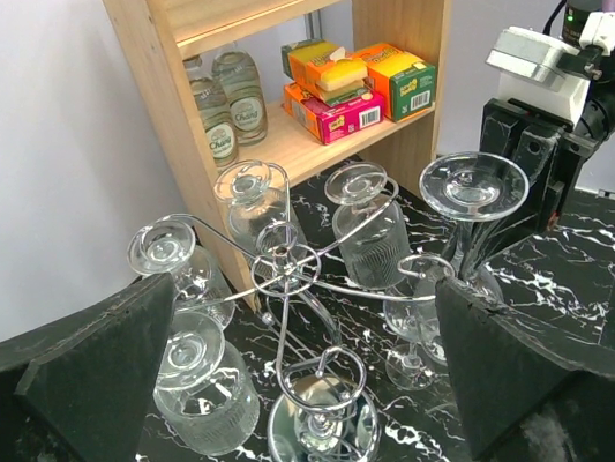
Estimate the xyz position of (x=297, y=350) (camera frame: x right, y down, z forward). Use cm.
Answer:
(-1.5, 17.4, 65.6)

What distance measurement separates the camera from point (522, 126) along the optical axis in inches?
12.43

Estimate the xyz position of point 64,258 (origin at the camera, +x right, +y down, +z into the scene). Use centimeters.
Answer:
(-36.6, 4.1, 67.2)

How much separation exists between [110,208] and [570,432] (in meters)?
0.737

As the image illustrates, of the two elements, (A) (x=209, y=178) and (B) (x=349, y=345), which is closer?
(A) (x=209, y=178)

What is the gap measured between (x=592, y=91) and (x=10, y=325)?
0.748 meters

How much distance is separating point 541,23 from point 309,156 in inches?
18.19

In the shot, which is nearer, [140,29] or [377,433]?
[140,29]

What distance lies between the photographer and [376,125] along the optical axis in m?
0.678

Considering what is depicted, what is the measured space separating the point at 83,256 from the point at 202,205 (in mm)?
224

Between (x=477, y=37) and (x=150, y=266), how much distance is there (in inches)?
28.74

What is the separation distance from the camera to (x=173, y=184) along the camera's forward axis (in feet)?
2.667

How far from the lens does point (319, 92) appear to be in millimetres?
657

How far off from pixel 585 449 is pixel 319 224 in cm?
78.5

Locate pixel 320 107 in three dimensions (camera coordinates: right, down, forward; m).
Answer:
(0.018, -0.179, 0.653)

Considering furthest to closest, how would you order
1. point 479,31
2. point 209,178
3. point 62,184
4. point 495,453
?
1. point 479,31
2. point 62,184
3. point 209,178
4. point 495,453

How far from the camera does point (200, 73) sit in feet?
1.836

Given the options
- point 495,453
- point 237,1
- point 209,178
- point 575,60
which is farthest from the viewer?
point 209,178

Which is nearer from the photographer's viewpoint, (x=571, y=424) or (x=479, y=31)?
(x=571, y=424)

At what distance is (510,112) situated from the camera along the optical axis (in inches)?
12.42

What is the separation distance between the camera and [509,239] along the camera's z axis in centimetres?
36.1

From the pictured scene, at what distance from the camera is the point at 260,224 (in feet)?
1.404

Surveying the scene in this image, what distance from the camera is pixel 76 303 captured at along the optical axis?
28.34 inches
